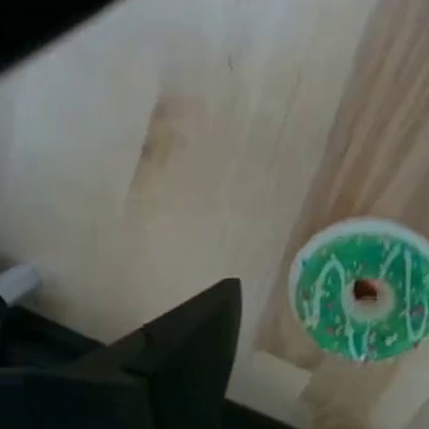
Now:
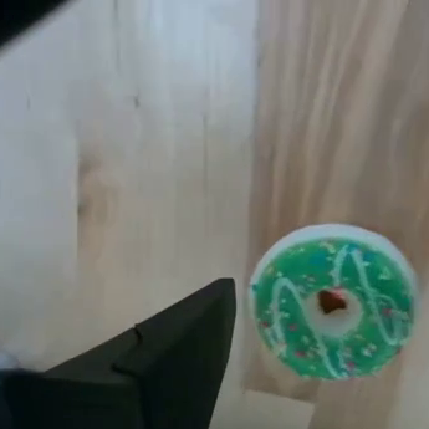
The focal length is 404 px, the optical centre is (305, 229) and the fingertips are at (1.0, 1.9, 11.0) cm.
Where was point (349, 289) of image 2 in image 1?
[390, 283]
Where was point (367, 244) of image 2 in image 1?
[417, 247]
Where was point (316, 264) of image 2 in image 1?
[369, 255]
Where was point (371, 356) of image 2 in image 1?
[390, 345]
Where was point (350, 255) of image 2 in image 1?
[402, 254]
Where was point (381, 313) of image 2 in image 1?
[412, 311]
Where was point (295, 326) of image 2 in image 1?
[331, 305]
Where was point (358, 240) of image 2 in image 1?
[410, 242]
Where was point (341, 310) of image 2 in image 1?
[371, 299]
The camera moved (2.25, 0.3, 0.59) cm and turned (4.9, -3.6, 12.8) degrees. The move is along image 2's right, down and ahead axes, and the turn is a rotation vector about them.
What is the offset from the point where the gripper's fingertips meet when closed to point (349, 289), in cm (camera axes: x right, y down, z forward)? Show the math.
Same point in image 1: (390, 283)
Lens distortion: small
With the camera's turn undone = (390, 283) rotated by (-4.9, 3.6, -12.8) degrees = (432, 296)
Shift in x = 432 − 349 = 83 px
Pixels from centre = 432 − 305 = 127 px
Depth = (focal length × move right − pixels from centre × move ahead) / shift = (404 × 2.25 − 127 × 0.59) / 83 = (909 − 74.93) / 83 = 834.07 / 83 = 10.0 cm
Right of the camera = (x − centre x) × depth / focal length = (349 − 305) × 10.0 / 404 = 1.1 cm
Down from the camera = (y − centre y) × depth / focal length = (289 − 229) × 10.0 / 404 = 1.5 cm
Offset = (right, down, depth) − fingertips = (1.1, 1.5, 10.0) − (1.0, 1.9, 11.0) = (0.1, -0.4, -1.0) cm
Is that point where the fingertips would close? yes
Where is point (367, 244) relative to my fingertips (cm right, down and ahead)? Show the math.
Same point in image 1: (417, 247)
Lens distortion: small
With the camera's turn undone = (417, 247) rotated by (-4.9, 3.6, -12.8) degrees = (450, 253)
Shift in x = 450 − 367 = 83 px
Pixels from centre = 450 − 305 = 145 px
Depth = (focal length × move right − pixels from centre × move ahead) / shift = (404 × 2.25 − 145 × 0.59) / 83 = (909 − 85.55) / 83 = 823.45 / 83 = 9.9 cm
Right of the camera = (x − centre x) × depth / focal length = (367 − 305) × 9.9 / 404 = 1.5 cm
Down from the camera = (y − centre y) × depth / focal length = (244 − 229) × 9.9 / 404 = 0.4 cm
Offset = (right, down, depth) − fingertips = (1.5, 0.4, 9.9) − (1.0, 1.9, 11.0) = (0.5, -1.5, -1.1) cm
Is that point where the fingertips would close? maybe
